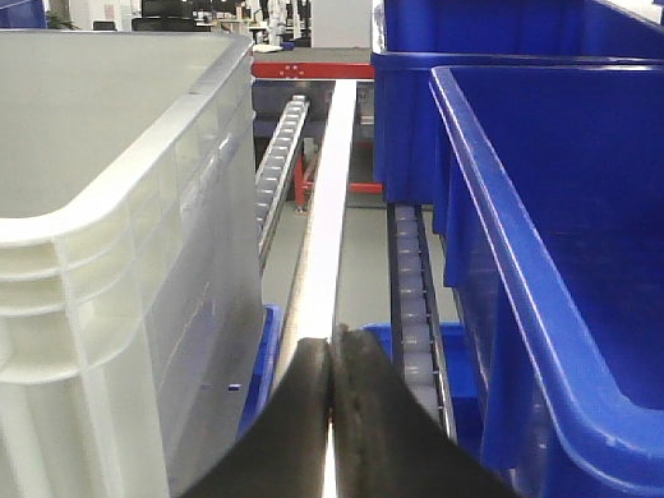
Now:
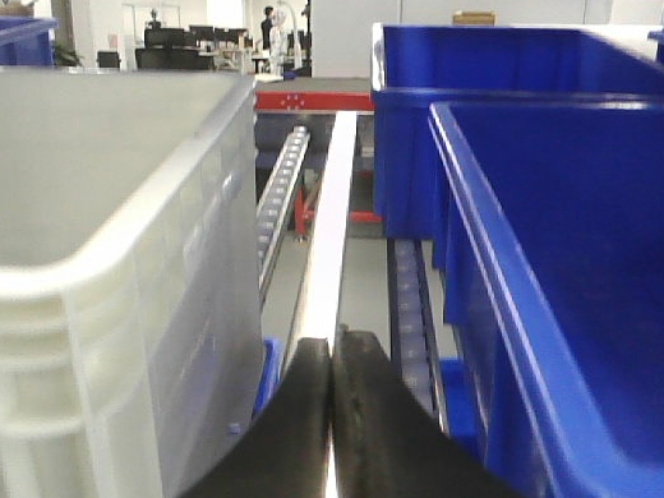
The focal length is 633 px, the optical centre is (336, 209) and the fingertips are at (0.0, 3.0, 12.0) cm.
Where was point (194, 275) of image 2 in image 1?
[191, 233]
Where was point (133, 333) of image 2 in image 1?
[129, 286]
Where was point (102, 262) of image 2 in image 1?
[95, 211]
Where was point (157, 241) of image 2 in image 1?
[152, 194]
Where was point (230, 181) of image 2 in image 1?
[227, 143]
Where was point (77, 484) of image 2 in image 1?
[74, 431]
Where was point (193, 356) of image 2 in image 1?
[192, 319]
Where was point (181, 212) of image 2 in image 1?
[177, 168]
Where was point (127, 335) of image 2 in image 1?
[123, 287]
